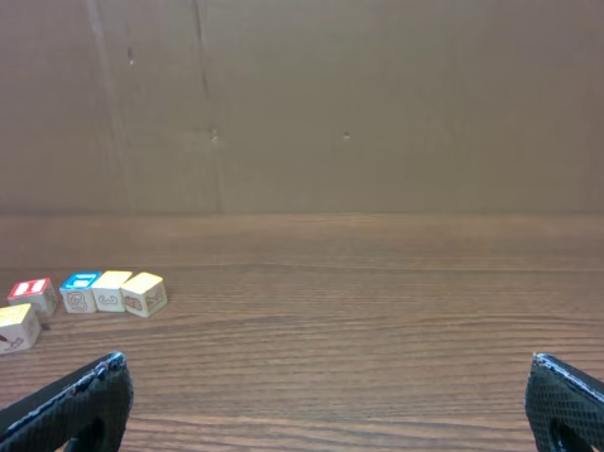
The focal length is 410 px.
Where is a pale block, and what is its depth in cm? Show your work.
Location: (14, 326)
Edge pixels: (8, 306), (16, 350)
Apparent size = √((16 − 8)² + (350 − 306)²) = 45 px
Real size ≈ 4.0 cm
Depth = focal length × real size ÷ apparent size = 410 × 4.0 ÷ 45 = 36.4 cm
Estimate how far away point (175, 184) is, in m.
0.620
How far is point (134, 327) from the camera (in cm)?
39.4
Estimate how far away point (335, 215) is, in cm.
62.6
